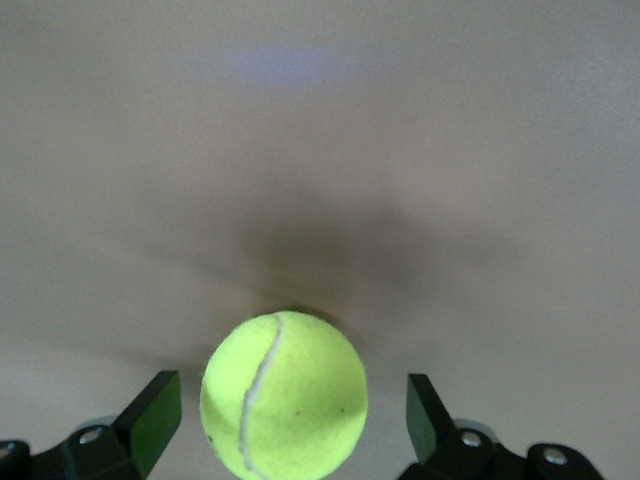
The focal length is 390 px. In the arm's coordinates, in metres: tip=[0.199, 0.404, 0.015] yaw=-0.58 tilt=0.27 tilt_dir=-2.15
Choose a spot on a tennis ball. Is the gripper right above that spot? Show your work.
Tennis ball: pixel (285, 395)
Spot straight below the gripper: (297, 382)
Offset right in the picture: about -0.003 m
Offset up in the picture: about 0.010 m, ignoring height (the point only appears below the landing spot because of the viewpoint)
Picture right, in the arm's axes = (cos(yaw), sin(yaw)) = (cos(-0.58), sin(-0.58)) = (0.836, -0.548)
Picture up, in the arm's axes = (-sin(yaw), cos(yaw)) = (0.548, 0.836)
Move = offset right * picture right + offset up * picture up = -0.003 * (0.836, -0.548) + 0.010 * (0.548, 0.836) = (0.003, 0.010) m
New position = tip + move = (0.199, 0.404) + (0.003, 0.010) = (0.202, 0.414) m
Length of the move = sqrt(0.003^2 + 0.010^2) = 0.010 m
Lined up (within 0.02 m)? 0.010 < 0.02, so yes
